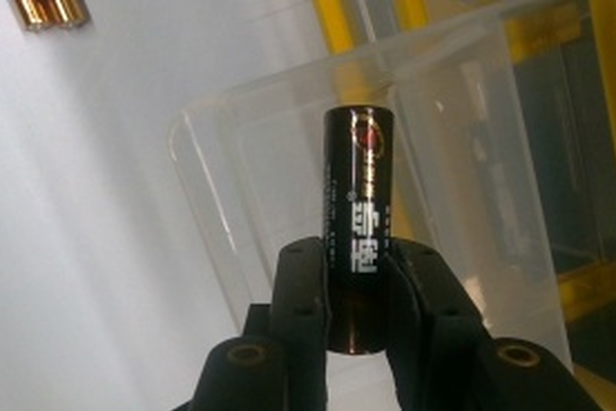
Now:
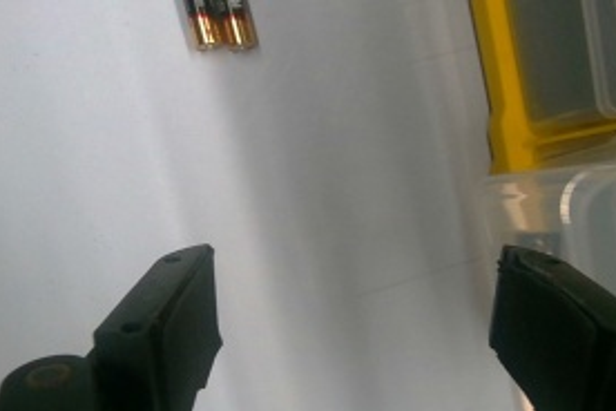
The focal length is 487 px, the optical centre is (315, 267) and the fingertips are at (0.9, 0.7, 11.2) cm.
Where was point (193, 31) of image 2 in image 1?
[19, 13]
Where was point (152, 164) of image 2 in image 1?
[5, 145]
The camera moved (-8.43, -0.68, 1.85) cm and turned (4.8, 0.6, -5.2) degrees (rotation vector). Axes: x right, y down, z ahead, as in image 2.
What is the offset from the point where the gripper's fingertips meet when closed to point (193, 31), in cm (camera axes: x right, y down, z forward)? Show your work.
Same point in image 1: (19, 13)
Lens distortion: small
Corrected for the turn = (19, 13) rotated by (-4.8, -0.6, 5.2) degrees = (46, 37)
Disparity in x = 46 − 193 = -147 px
Pixels from centre = 46 − 315 = -269 px
Depth = (focal length × move right − pixels from centre × move ahead) ÷ disparity = (487 × (-8.43) − (-269) × 1.85) ÷ (-147) = (-4105.41 − (-497.65)) ÷ (-147) = -3607.76 ÷ (-147) = 24.5 cm
Right of the camera = (x − centre x) × depth ÷ focal length = (193 − 315) × 24.5 ÷ 487 = -6.1 cm
Down from the camera = (y − centre y) × depth ÷ focal length = (31 − 267) × 24.5 ÷ 487 = -11.9 cm
Offset = (right, down, depth) − fingertips = (-6.1, -11.9, 24.5) − (0.9, 0.7, 11.2) = (-7.0, -12.6, 13.3) cm
Between the fingers? no
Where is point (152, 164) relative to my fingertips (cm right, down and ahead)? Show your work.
Same point in image 1: (5, 145)
Lens distortion: small
Corrected for the turn = (5, 145) rotated by (-4.8, -0.6, 5.2) degrees = (14, 160)
Disparity in x = 14 − 152 = -138 px
Pixels from centre = 14 − 315 = -301 px
Depth = (focal length × move right − pixels from centre × move ahead) ÷ disparity = (487 × (-8.43) − (-301) × 1.85) ÷ (-138) = (-4105.41 − (-556.85)) ÷ (-138) = -3548.56 ÷ (-138) = 25.7 cm
Right of the camera = (x − centre x) × depth ÷ focal length = (152 − 315) × 25.7 ÷ 487 = -8.6 cm
Down from the camera = (y − centre y) × depth ÷ focal length = (164 − 267) × 25.7 ÷ 487 = -5.4 cm
Offset = (right, down, depth) − fingertips = (-8.6, -5.4, 25.7) − (0.9, 0.7, 11.2) = (-9.5, -6.1, 14.5) cm
Between the fingers? no
